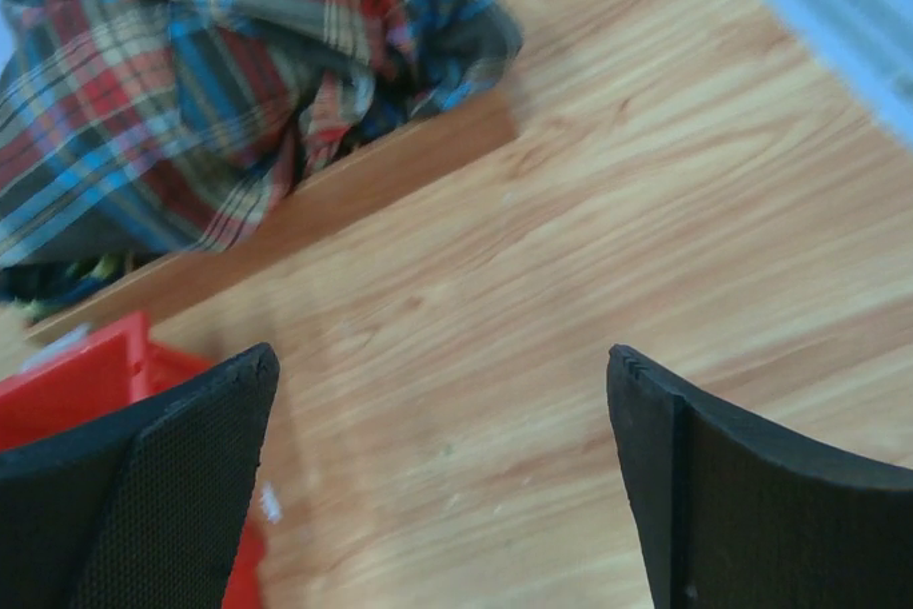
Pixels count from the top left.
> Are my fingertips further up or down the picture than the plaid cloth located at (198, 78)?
Down.
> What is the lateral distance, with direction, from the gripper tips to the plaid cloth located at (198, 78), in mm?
123 mm to the left.
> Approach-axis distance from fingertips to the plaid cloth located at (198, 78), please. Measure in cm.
17.0 cm.
